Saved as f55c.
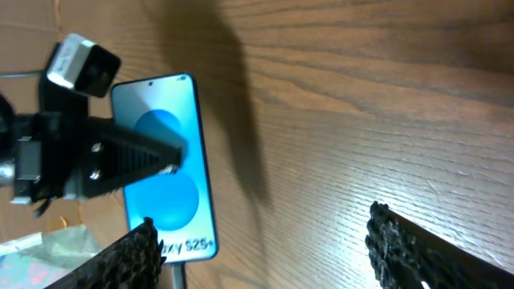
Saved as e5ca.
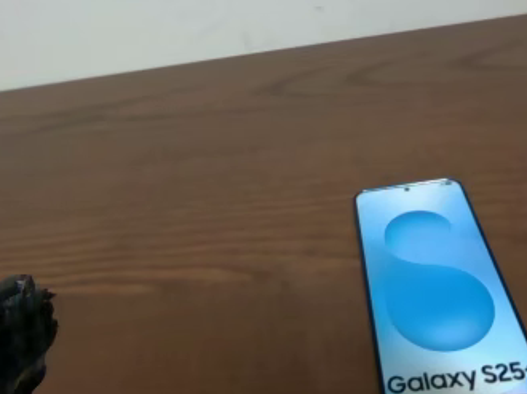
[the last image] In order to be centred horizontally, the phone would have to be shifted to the left.
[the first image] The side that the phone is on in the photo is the left.
